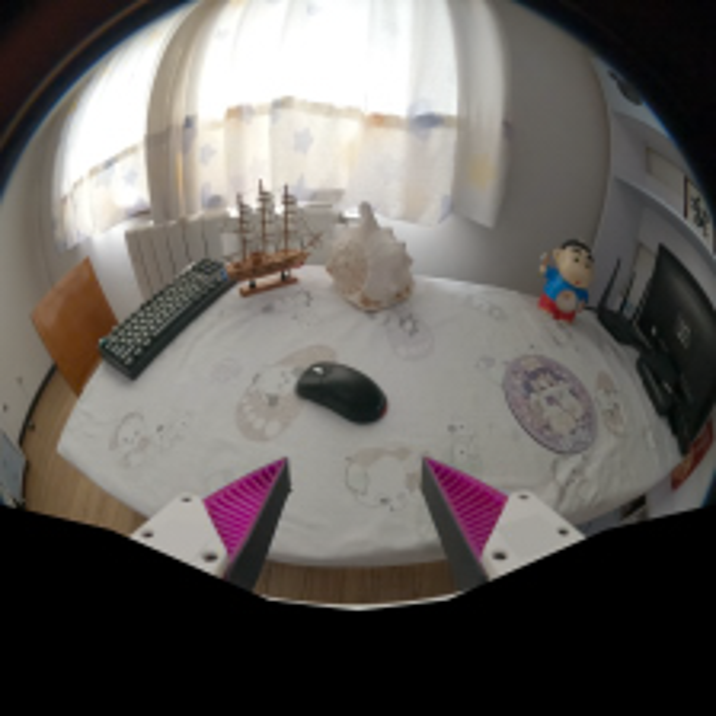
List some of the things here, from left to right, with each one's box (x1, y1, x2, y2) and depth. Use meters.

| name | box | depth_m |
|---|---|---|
| black keyboard | [99, 259, 237, 380] | 0.417 |
| white radiator | [125, 205, 339, 300] | 0.770 |
| wooden model ship | [227, 182, 320, 297] | 0.508 |
| black computer mouse | [297, 361, 387, 425] | 0.361 |
| large white seashell | [326, 205, 412, 310] | 0.506 |
| round purple mouse pad | [502, 355, 598, 454] | 0.395 |
| cartoon boy figurine | [540, 240, 595, 323] | 0.525 |

